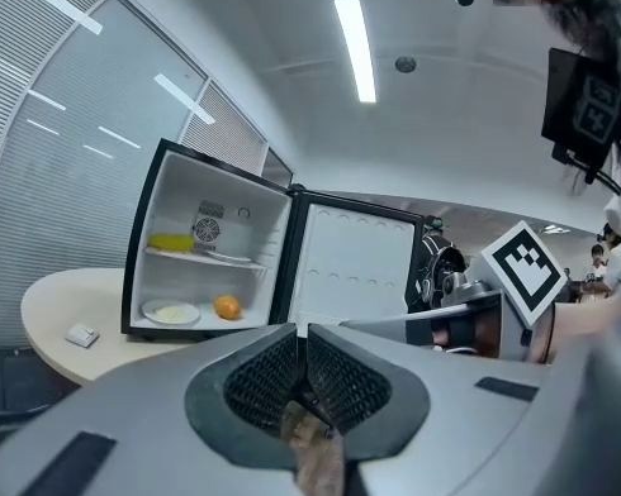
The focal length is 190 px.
does the surface at [371, 156] sit further than 5 m away from the lens Answer: nope
How far is it from the surface at [302, 95] over to the surface at [358, 124]? (in m) Roughly is fine. Leave out the unit. Answer: 1.0
Camera-wise, the surface at [302, 95] or the surface at [283, 51], which is closer? Answer: surface at [283, 51]
How far does the camera sit from the surface at [358, 124]? (in m) Roughly is fine. Leave out the unit. Answer: 2.7
